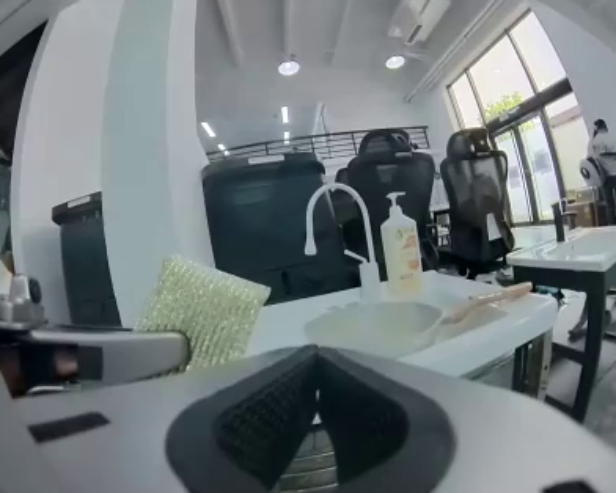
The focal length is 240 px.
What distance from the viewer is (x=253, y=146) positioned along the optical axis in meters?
4.915

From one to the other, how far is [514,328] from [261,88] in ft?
19.296

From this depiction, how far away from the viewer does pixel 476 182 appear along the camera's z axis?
1.159m

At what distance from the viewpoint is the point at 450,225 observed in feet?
4.205

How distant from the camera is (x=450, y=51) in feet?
11.595

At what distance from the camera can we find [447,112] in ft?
16.270

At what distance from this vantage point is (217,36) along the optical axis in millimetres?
3934

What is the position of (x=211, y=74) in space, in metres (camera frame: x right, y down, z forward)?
(-2.218, -3.787, 4.407)

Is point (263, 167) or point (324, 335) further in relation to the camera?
point (263, 167)

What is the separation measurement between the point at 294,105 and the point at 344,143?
1.442 meters

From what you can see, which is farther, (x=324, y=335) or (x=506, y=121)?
(x=506, y=121)

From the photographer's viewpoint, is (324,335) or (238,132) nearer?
(324,335)

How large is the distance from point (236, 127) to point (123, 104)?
4.969 m

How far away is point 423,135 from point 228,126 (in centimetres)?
478.7

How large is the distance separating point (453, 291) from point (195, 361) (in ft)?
2.087

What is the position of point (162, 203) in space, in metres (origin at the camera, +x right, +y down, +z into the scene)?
(-0.349, -0.100, 0.522)

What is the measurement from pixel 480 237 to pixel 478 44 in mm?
4999

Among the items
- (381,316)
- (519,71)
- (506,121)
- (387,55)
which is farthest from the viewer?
(387,55)

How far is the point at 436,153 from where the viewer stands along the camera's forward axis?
506.2cm

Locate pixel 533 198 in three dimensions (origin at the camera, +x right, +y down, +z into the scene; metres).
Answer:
(4.676, -0.960, 3.670)

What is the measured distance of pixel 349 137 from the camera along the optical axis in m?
5.118

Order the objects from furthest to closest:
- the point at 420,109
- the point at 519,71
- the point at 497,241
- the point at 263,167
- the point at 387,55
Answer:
1. the point at 420,109
2. the point at 387,55
3. the point at 519,71
4. the point at 497,241
5. the point at 263,167

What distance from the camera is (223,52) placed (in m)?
4.293
